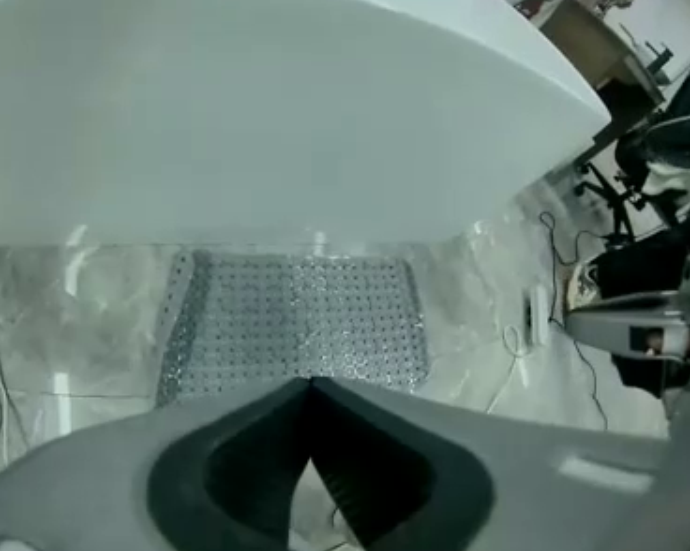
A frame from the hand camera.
* **point 522,143 z distance from camera (cm):** 44
* **viewer distance to the mat @ 293,323 (cm):** 63
* **point 387,285 camera range (cm):** 74
